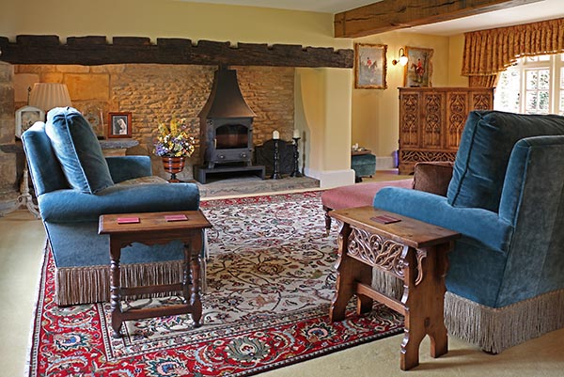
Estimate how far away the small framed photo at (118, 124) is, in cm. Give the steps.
Edge pixels: (120, 111), (120, 138)
True size ≈ 32.4 cm
Size in pixels = 138 - 111 = 27 px
Focal length ≈ 540 px
Depth = focal length * true size / size in pixels = 540 * 32.4 / 27 = 648.0 cm
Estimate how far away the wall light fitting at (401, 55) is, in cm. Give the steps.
Edge pixels: (401, 47), (401, 65)
True size ≈ 31.7 cm
Size in pixels = 65 - 47 = 18 px
Depth = focal length * true size / size in pixels = 540 * 31.7 / 18 = 951.0 cm
